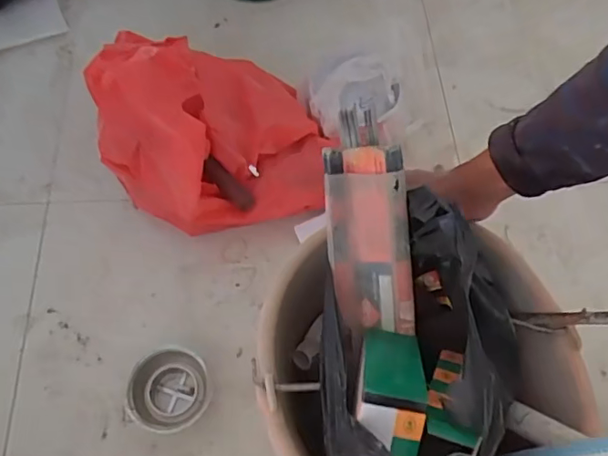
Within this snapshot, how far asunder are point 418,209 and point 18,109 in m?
0.660

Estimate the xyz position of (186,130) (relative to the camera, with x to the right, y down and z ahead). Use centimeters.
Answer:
(-13.5, -11.2, 61.6)

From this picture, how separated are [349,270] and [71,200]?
18.96 inches

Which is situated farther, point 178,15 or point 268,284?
point 178,15

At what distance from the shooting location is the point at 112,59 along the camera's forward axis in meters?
0.633

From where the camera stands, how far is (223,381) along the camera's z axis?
2.141 ft

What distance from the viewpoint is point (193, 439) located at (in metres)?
0.629

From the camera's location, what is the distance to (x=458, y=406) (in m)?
0.376

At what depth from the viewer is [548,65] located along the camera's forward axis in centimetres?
96.9

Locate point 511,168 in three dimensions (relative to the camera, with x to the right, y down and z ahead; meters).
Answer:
(0.171, -0.049, 0.439)

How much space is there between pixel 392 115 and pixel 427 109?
11.0cm

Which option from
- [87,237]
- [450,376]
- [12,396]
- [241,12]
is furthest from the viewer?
[241,12]

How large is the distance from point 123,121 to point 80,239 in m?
0.191

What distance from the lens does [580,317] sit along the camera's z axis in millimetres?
456

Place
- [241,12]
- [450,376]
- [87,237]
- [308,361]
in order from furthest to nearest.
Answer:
1. [241,12]
2. [87,237]
3. [308,361]
4. [450,376]

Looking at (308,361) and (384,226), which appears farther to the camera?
(308,361)

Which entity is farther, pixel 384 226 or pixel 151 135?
pixel 151 135

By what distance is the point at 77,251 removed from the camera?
74.2 centimetres

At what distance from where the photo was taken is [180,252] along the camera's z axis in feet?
2.405

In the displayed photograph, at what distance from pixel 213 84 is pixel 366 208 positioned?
13.16 inches

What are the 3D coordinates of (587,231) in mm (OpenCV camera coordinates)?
(409, 5, 771)

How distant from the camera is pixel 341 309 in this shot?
1.614 feet

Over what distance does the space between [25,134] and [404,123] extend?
0.557 m
